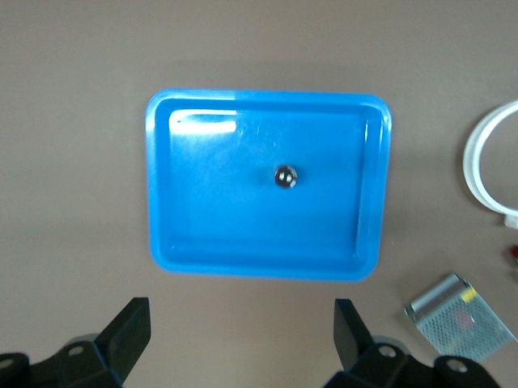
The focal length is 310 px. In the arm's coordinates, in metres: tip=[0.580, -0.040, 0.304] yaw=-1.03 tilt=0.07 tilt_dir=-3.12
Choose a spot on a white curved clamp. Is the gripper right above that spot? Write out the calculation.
White curved clamp: pixel (477, 139)
Where the gripper would land: (261, 208)
Error right in the image ≈ 0.299 m
Error up in the image ≈ 0.097 m
Image right, in the arm's axes = (cos(yaw), sin(yaw)) = (cos(-1.03), sin(-1.03)) = (0.515, -0.857)
Image up, in the arm's axes = (-sin(yaw), cos(yaw)) = (0.857, 0.515)
Move = error right · image right + error up · image up = 0.299 · (0.515, -0.857) + 0.097 · (0.857, 0.515) = (0.237, -0.206) m
Goal = tip + move = (0.580, -0.040) + (0.237, -0.206) = (0.817, -0.246) m
Length of the move = √(0.237² + (-0.206)²) = 0.314 m
Lined up (within 0.02 m)? 0.314 ≥ 0.02, so no
